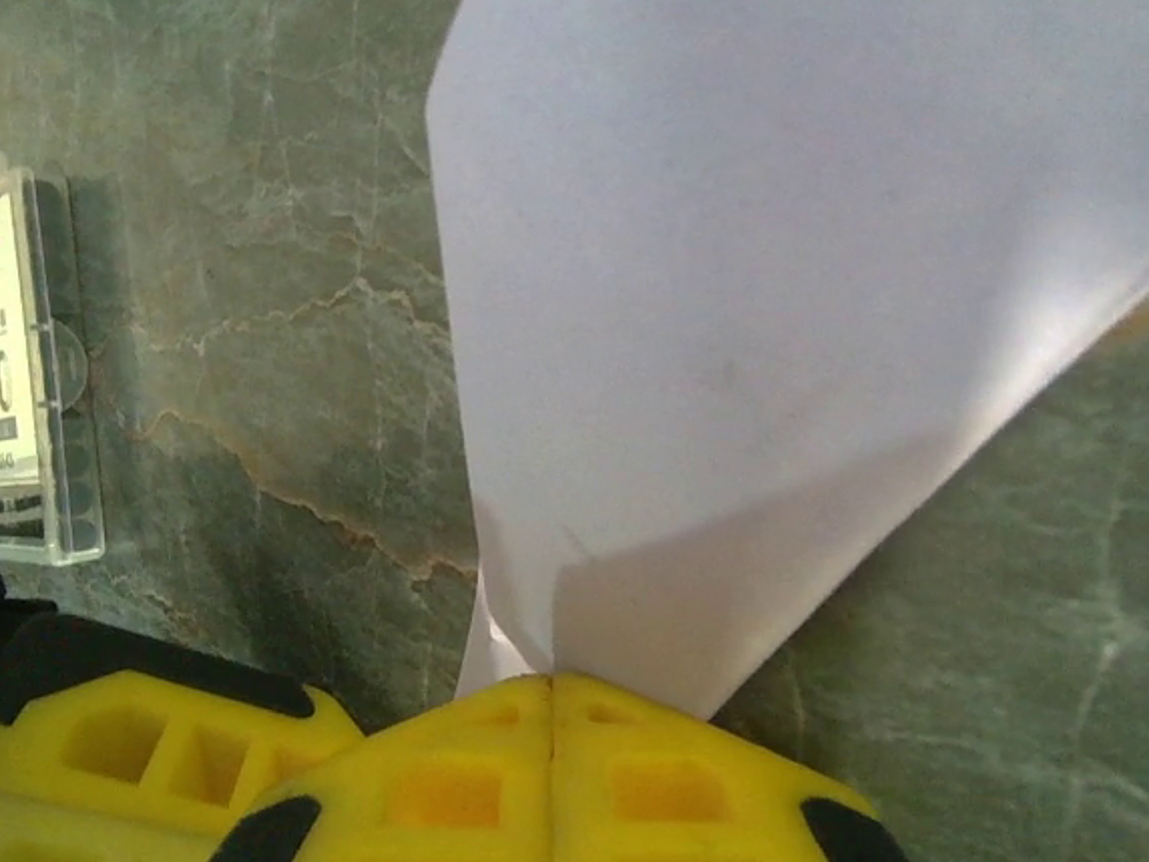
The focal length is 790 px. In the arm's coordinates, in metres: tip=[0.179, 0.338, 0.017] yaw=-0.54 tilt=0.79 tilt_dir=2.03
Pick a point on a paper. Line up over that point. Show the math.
Paper: at (788, 207)
Spot straight below the gripper: (575, 705)
Offset right in the image ≈ 0.028 m
Offset up in the image ≈ 0.056 m
Image right, in the arm's axes = (cos(yaw), sin(yaw)) = (cos(-0.54), sin(-0.54)) = (0.858, -0.514)
Image up, in the arm's axes = (-sin(yaw), cos(yaw)) = (0.514, 0.858)
Move = offset right * image right + offset up * image up = 0.028 * (0.858, -0.514) + 0.056 * (0.514, 0.858) = (0.053, 0.034) m
Goal = tip + move = (0.179, 0.338) + (0.053, 0.034) = (0.232, 0.372) m
Distance to move = sqrt(0.053^2 + 0.034^2) = 0.063 m
Already lined up (within 0.02 m)? 0.063 >= 0.02, so no
